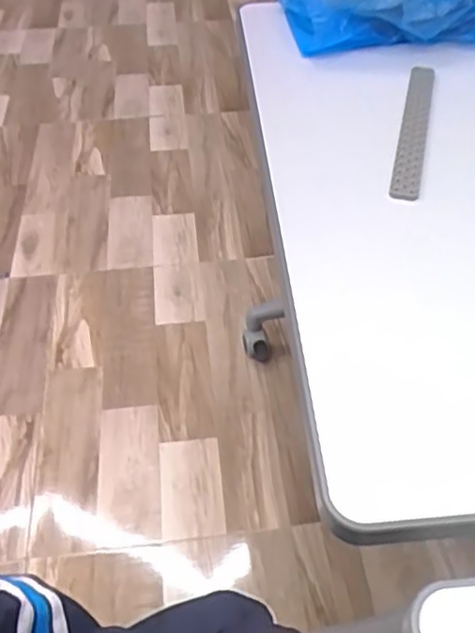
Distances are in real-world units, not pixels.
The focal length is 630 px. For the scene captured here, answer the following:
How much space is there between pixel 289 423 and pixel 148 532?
290mm

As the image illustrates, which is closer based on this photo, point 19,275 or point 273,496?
point 273,496

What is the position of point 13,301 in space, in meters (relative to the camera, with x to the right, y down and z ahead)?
(-0.453, -0.030, 1.283)

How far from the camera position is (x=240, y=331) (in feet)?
3.977

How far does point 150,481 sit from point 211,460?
105mm

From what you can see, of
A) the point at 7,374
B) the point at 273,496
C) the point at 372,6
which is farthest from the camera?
the point at 7,374

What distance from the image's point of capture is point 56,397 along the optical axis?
3.725 feet

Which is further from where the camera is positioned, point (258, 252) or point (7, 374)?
point (258, 252)

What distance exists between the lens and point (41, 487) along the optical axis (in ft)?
3.379

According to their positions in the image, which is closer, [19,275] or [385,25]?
[385,25]

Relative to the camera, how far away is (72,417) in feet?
3.656

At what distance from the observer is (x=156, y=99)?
6.167 ft

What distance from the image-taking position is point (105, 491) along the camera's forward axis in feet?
3.407

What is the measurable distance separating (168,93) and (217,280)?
31.48 inches

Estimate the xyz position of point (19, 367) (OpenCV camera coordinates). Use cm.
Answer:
(-39.9, 9.3, 116.5)

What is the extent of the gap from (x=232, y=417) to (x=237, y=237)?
16.30 inches

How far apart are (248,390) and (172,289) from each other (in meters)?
0.284

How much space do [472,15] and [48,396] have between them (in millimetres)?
890

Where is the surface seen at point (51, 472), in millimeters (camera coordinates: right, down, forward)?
(-302, 253, 1040)

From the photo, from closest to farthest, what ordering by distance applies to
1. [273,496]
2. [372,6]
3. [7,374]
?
1. [372,6]
2. [273,496]
3. [7,374]

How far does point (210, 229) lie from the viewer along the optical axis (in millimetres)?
1400

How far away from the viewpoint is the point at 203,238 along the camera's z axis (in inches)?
54.64

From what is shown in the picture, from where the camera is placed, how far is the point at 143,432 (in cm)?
108.6
